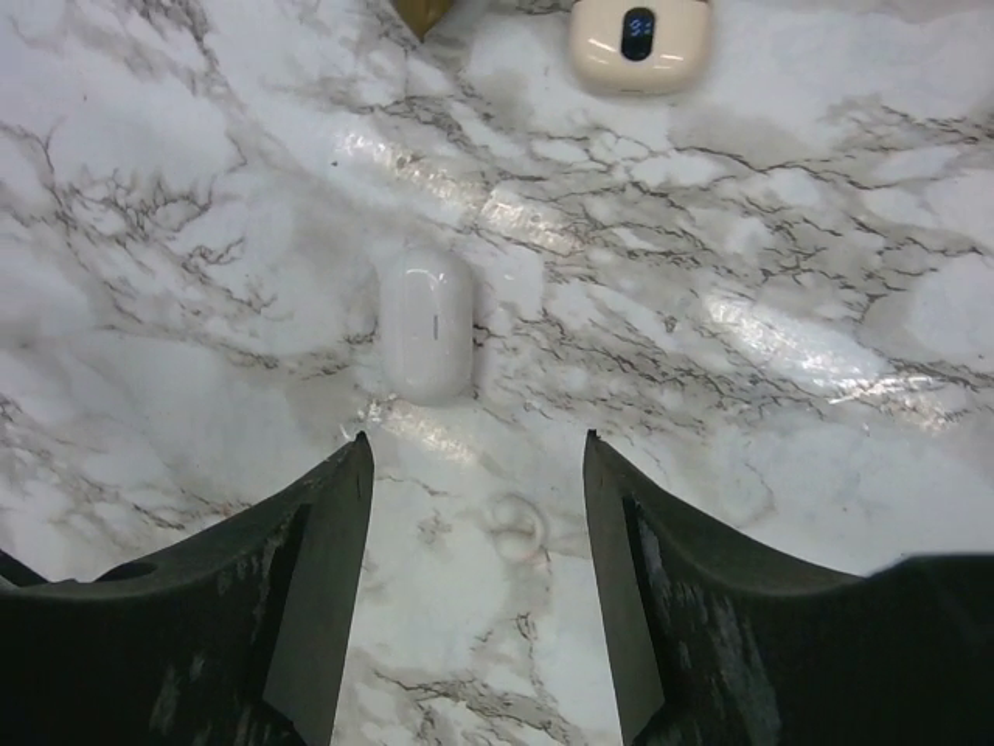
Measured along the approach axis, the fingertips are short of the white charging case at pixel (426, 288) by 11.0 cm.
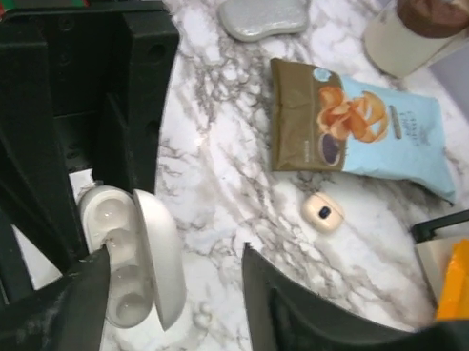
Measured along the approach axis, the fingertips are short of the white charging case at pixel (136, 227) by 1.8 cm.
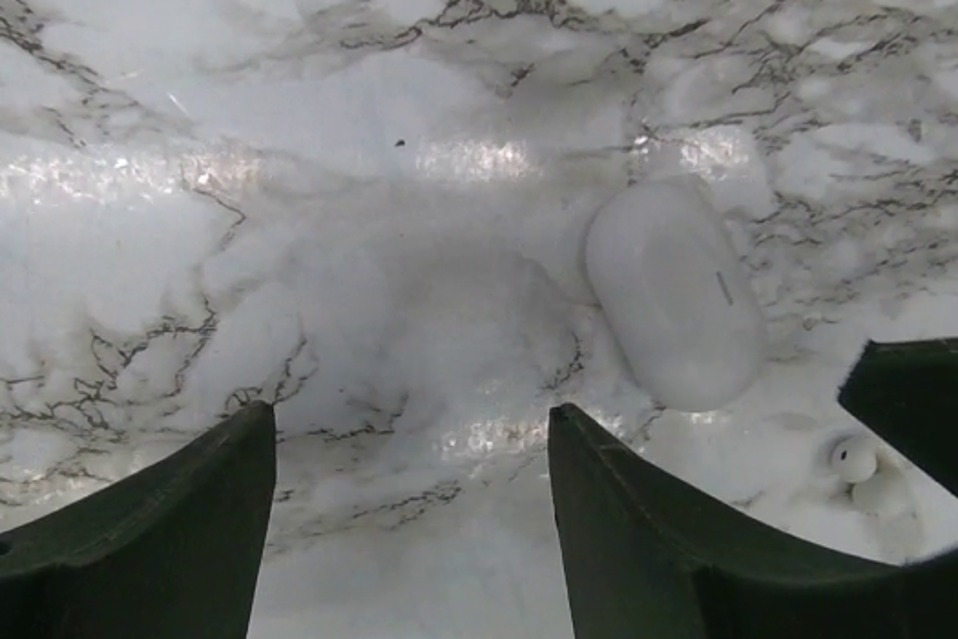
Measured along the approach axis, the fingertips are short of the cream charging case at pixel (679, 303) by 4.6 cm.
